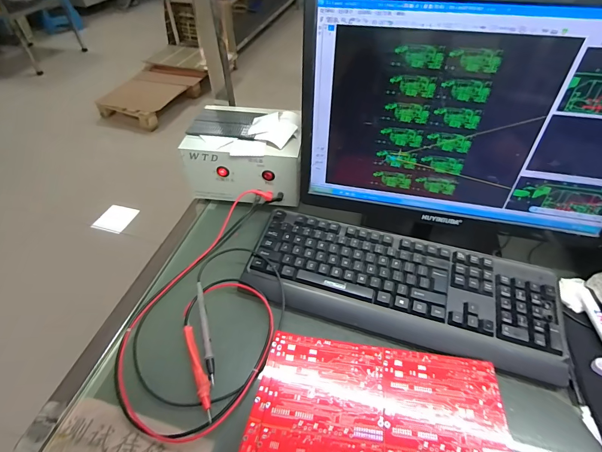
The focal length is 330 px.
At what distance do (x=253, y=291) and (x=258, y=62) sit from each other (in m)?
2.58

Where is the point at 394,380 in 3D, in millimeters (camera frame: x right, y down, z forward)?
(110, 182, 385)

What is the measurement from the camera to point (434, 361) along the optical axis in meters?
0.40

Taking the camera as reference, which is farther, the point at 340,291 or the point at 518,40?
the point at 518,40

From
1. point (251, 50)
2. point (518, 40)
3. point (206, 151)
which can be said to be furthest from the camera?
point (251, 50)

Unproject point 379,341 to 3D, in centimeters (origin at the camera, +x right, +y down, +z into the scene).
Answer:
(10.4, 15.3, 43.5)

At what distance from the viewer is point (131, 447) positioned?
1.193ft

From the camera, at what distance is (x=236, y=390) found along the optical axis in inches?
15.75

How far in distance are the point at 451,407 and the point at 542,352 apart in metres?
0.15

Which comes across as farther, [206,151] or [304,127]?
[206,151]

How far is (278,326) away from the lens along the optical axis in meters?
0.45

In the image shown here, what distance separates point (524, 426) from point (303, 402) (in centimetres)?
25.6

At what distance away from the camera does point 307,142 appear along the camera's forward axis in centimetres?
47.7

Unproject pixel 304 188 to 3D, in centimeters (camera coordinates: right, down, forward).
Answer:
(0.5, -6.0, 52.7)

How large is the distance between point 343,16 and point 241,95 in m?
2.53

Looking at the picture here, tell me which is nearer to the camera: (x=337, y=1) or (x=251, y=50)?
(x=337, y=1)

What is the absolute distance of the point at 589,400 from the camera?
39.2 centimetres

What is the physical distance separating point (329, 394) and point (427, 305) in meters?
0.18

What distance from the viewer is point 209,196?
0.61 meters

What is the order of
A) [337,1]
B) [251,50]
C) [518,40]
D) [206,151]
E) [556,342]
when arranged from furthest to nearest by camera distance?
[251,50], [518,40], [206,151], [556,342], [337,1]

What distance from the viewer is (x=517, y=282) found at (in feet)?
1.52

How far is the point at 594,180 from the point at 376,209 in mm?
290

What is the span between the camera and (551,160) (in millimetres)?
764
